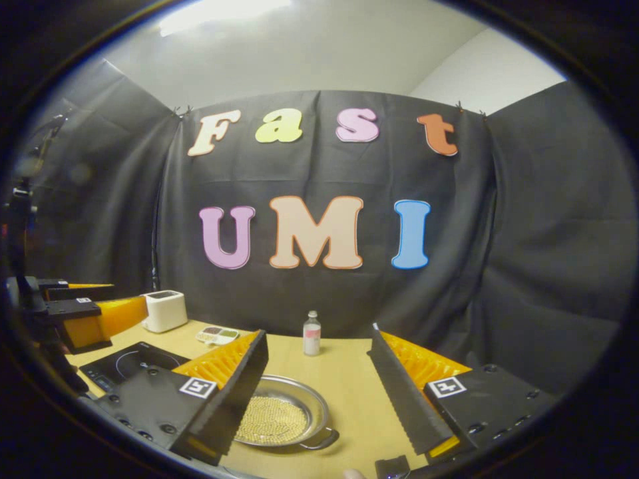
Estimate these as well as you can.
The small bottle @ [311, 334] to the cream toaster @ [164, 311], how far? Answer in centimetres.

58.7 centimeters

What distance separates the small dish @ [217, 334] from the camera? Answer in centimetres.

71.3 centimeters

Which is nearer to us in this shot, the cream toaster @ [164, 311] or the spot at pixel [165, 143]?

The cream toaster @ [164, 311]

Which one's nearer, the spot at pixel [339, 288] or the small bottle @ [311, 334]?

The small bottle @ [311, 334]

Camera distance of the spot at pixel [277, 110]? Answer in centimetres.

85.3 centimeters

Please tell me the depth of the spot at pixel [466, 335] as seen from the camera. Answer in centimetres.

75.9 centimeters

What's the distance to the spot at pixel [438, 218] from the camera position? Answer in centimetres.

80.4 centimeters

